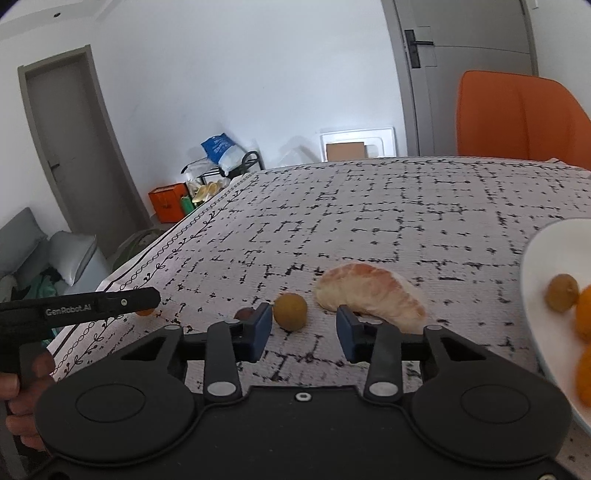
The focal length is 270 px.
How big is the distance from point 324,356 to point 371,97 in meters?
1.595

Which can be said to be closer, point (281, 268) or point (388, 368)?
point (388, 368)

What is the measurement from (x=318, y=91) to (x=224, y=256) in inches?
60.64

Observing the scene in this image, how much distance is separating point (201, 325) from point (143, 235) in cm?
263.8

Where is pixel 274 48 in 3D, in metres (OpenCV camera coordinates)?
(-0.182, -1.218, 1.392)

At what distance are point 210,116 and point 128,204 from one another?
4.231ft

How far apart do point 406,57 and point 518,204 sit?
54.88 inches

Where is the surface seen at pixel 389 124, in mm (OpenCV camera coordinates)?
(504, -707, 1467)

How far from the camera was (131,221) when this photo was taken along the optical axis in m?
2.380

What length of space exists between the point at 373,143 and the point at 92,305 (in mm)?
1646

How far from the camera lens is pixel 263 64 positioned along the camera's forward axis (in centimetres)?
147.5

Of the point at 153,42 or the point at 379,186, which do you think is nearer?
the point at 379,186

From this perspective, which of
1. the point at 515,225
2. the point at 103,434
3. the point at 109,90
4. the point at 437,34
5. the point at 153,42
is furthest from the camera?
the point at 109,90

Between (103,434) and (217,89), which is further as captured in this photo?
(217,89)

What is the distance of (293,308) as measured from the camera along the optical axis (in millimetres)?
185

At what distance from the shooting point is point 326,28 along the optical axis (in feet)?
4.034

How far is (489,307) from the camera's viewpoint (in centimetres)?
15.8

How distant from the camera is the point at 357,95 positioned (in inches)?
56.43

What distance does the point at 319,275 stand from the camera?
0.762ft

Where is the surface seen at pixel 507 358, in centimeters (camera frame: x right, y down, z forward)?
(12.4, 6.9, 12.3)

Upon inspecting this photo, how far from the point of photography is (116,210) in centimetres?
221.3

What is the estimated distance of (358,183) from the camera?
1.224ft

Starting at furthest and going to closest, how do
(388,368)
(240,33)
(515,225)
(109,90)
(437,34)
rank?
(109,90) > (240,33) > (437,34) > (515,225) > (388,368)
